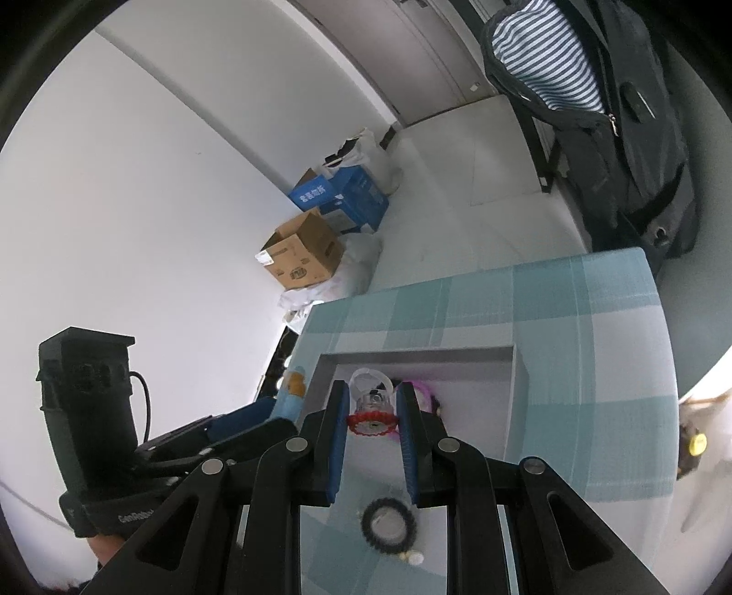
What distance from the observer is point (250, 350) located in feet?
3.445

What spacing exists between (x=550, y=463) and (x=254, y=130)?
1.536 meters

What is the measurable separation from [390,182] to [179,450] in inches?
58.85

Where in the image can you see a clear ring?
[371,380]

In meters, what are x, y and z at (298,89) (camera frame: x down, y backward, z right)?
(-1.371, -1.247, -0.460)

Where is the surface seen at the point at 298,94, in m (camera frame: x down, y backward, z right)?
(-1.326, -1.249, -0.452)

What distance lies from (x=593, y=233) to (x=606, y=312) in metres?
0.184

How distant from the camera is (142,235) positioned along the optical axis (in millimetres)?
714

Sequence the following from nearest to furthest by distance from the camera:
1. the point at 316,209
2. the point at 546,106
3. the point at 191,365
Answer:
the point at 546,106
the point at 191,365
the point at 316,209

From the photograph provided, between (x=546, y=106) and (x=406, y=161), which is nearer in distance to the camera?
(x=546, y=106)

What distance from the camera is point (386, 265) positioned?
1095 millimetres

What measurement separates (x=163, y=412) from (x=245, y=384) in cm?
36.3

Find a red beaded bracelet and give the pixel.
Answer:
(372, 419)

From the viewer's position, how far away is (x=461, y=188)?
1.085 m

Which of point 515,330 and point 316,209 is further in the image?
point 316,209

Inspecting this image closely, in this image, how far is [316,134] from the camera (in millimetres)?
1373

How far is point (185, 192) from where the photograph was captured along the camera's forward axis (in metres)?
0.828

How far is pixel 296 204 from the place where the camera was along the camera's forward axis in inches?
48.70

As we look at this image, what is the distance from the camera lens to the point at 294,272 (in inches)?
40.92
